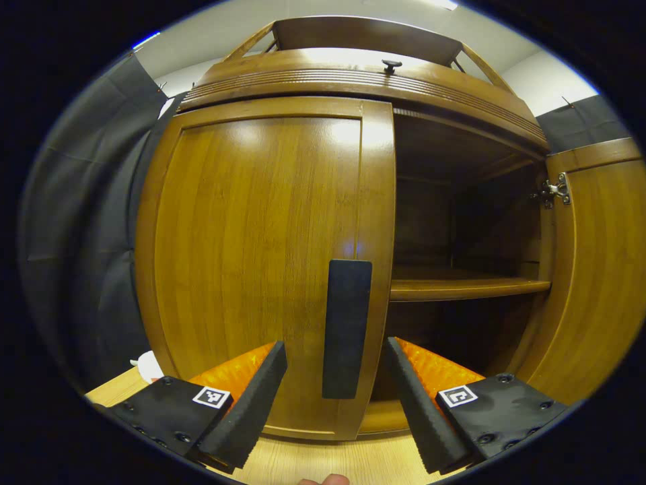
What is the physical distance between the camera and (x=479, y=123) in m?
0.178

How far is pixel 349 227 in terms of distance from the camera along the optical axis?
0.185 m

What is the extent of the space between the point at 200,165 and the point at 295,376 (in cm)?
26.8

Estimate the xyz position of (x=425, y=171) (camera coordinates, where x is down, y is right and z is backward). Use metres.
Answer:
(-0.170, 0.212, -0.390)

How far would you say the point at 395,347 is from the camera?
121 millimetres

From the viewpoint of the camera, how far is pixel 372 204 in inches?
7.19

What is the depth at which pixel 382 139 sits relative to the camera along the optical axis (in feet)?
0.595

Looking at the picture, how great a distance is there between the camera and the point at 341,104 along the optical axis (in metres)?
0.180

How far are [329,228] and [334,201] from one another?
27 millimetres

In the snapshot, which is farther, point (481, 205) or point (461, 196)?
point (461, 196)

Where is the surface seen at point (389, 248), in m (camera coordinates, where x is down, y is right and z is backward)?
(0.006, 0.057, -0.179)

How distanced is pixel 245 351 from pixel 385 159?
25.6cm

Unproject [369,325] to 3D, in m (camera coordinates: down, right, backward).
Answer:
(0.083, 0.040, -0.173)

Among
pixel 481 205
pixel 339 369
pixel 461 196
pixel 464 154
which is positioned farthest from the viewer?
pixel 461 196

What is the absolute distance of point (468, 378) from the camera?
2.63 inches

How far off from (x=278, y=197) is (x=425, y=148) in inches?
9.39

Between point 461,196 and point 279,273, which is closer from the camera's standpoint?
point 279,273

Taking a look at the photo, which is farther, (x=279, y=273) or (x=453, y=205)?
(x=453, y=205)

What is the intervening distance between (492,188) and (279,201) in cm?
40.8

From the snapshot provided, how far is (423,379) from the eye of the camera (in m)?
0.078

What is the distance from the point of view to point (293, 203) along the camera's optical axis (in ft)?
0.612

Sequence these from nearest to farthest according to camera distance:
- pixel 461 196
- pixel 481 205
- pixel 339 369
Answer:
1. pixel 339 369
2. pixel 481 205
3. pixel 461 196

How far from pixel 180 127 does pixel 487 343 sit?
2.092 feet
